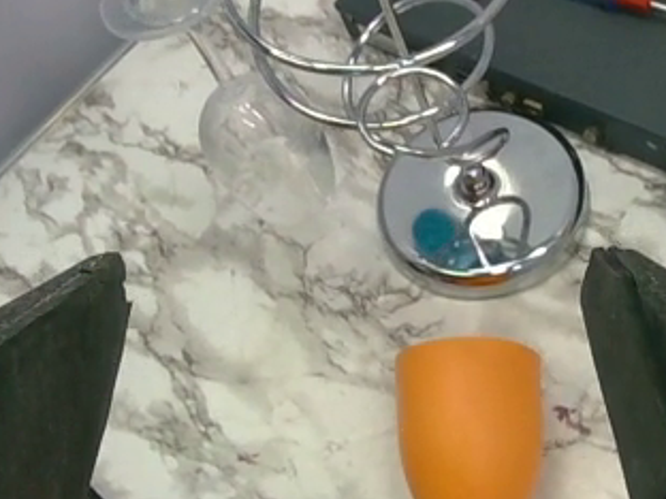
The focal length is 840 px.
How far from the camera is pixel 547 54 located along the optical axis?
574mm

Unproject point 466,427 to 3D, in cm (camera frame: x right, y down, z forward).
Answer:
(7.0, 9.2, 44.3)

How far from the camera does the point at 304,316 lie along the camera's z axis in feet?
1.926

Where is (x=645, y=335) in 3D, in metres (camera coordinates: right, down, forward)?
(0.046, 0.013, 0.121)

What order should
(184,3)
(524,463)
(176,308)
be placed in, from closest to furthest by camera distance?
(184,3)
(524,463)
(176,308)

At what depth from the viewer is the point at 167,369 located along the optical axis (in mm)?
602

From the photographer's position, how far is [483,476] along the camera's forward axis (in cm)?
43.7

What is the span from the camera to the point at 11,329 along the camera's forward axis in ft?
0.373

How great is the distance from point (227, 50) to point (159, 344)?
27.9 cm

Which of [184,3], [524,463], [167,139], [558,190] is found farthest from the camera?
[167,139]

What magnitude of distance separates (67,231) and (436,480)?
39.3 centimetres

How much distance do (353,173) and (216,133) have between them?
0.179 m

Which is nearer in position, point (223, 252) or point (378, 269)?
point (378, 269)

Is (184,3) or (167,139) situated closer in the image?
(184,3)

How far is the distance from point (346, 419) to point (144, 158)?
0.300 m

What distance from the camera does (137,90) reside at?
754 mm

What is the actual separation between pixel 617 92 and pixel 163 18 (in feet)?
1.015

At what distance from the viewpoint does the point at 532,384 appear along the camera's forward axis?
1.531 feet

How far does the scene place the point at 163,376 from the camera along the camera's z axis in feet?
1.971

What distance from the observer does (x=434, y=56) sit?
1.157 ft

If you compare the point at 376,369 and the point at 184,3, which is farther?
the point at 376,369

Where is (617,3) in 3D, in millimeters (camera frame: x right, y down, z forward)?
(201, -174, 564)

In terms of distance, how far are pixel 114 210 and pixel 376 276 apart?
0.239 meters
